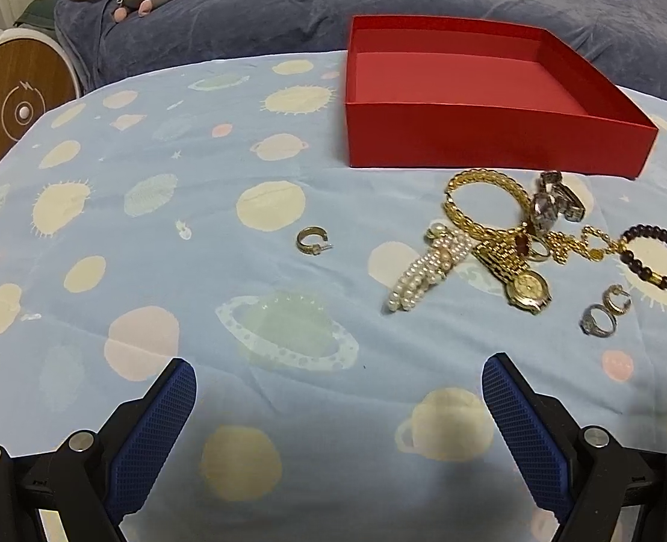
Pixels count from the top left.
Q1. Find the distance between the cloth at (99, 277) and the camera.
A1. 20.5 centimetres

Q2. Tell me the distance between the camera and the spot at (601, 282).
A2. 17.2 centimetres

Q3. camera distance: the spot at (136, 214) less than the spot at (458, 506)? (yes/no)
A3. no

